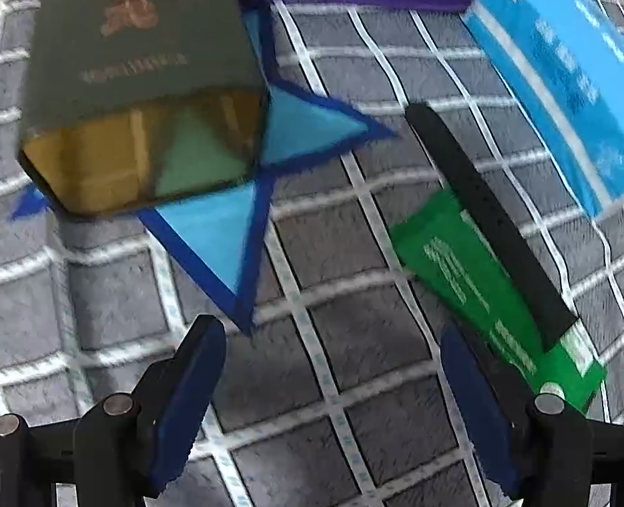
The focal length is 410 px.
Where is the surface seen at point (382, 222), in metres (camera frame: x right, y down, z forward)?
(0.029, -0.013, 0.165)

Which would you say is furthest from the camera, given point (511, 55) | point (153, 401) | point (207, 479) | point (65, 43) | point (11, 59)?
point (511, 55)

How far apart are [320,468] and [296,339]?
4.8 centimetres

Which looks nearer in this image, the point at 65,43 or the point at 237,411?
the point at 65,43

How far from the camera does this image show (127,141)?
110 millimetres

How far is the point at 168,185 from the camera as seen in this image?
5.72 inches

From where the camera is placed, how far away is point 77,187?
0.12m

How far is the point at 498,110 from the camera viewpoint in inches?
8.15

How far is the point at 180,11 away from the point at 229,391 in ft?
0.42

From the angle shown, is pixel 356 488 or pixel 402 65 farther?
pixel 402 65

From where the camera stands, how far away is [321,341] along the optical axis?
144mm

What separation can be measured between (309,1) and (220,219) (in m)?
0.14

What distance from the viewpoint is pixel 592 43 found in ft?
0.54

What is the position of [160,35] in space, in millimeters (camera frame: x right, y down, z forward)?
(-47, -65, 106)

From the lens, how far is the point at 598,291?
177 mm

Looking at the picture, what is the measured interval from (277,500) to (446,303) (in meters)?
0.10

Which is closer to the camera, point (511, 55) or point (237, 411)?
point (237, 411)

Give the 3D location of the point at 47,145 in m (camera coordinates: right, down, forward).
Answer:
(-0.076, -0.029, 0.096)

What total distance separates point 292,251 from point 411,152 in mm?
74

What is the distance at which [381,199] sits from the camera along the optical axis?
169 mm

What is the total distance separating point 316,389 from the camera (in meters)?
0.14

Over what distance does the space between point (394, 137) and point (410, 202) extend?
0.113 feet

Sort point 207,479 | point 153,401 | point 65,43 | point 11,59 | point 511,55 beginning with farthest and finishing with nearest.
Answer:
point 511,55
point 11,59
point 207,479
point 65,43
point 153,401
